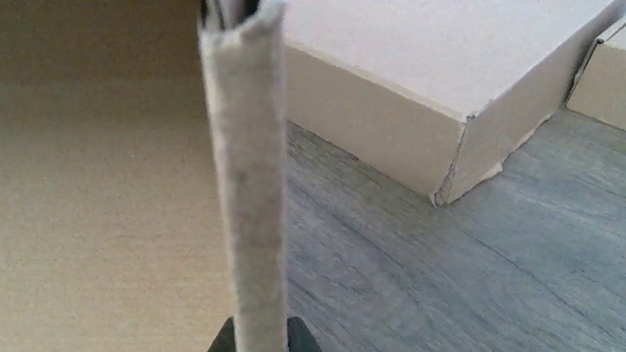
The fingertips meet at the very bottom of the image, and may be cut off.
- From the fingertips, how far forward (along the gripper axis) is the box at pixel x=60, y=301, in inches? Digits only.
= 0.8
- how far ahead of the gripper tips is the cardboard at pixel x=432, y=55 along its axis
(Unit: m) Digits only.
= 0.210
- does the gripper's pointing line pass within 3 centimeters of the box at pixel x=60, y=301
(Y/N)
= N
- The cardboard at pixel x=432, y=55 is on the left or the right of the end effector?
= right
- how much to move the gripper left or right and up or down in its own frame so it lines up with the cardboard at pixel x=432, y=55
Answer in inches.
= right 4.1, then up 1.0
